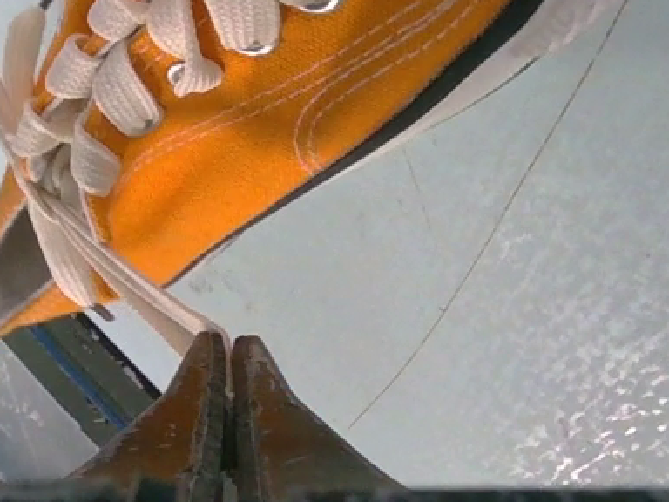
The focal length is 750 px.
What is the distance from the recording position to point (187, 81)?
0.125m

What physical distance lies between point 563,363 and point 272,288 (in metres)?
0.097

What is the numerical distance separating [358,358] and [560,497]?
0.656 feet

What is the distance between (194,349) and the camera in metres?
0.129

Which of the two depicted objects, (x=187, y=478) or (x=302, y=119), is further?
(x=302, y=119)

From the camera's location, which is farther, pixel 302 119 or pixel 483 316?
pixel 483 316

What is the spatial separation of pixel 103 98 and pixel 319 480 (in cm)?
8.6

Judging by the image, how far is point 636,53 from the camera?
13.4cm

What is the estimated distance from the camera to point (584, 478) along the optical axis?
19.7 centimetres

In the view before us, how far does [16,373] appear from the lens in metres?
0.503

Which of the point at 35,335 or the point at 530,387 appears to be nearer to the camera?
the point at 530,387

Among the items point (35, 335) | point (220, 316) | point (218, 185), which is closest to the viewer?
point (218, 185)

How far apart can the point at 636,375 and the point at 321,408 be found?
119 mm

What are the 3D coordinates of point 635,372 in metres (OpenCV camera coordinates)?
(0.063, 0.026, 0.170)

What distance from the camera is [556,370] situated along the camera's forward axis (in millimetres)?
184

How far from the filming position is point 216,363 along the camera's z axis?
0.398 feet

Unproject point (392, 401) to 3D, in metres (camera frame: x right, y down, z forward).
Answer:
(0.017, 0.046, 0.234)

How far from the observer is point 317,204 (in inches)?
8.20

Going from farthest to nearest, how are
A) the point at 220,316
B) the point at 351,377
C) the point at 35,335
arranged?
the point at 35,335 → the point at 220,316 → the point at 351,377

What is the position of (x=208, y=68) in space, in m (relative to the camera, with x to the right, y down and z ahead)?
(-0.022, -0.031, 0.124)

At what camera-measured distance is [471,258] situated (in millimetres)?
182

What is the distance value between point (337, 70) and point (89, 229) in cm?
6.4
